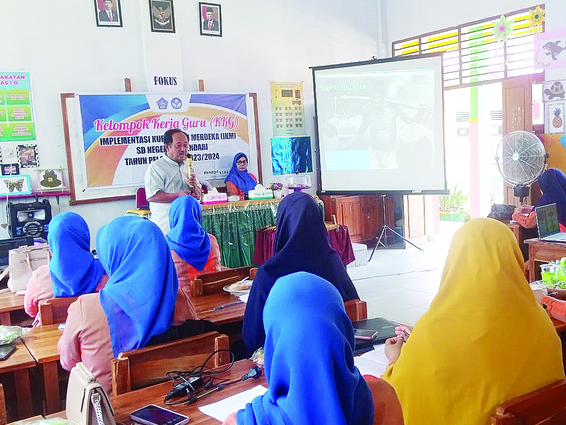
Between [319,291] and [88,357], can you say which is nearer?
[319,291]

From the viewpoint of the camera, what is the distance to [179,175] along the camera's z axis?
6032mm

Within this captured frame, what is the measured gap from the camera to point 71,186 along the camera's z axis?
6661 mm

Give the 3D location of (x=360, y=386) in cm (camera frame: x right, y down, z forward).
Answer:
(16, 35, 119)

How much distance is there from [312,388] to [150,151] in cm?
618

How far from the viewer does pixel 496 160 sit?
214 inches

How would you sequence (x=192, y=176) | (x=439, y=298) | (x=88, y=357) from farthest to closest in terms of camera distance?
(x=192, y=176)
(x=88, y=357)
(x=439, y=298)

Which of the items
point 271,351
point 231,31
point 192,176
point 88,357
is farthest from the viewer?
point 231,31

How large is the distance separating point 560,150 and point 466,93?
3.86 meters

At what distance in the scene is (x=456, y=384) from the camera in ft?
5.11

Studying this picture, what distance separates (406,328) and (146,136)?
210 inches

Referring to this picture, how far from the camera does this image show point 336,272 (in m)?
2.83

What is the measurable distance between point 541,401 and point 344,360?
621mm

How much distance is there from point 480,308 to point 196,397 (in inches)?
35.5

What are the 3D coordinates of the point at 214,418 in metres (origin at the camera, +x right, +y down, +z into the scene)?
(-0.19, 0.59, 1.73)

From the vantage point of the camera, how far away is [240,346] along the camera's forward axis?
9.66ft

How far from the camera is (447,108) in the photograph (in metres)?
9.57

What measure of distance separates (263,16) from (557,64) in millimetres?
3706

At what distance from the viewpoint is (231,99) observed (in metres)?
7.44

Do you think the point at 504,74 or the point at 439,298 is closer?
the point at 439,298

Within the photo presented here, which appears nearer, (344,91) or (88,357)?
(88,357)

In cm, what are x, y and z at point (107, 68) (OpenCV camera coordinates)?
(-193, -160, 678)

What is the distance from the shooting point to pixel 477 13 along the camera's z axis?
22.8 feet
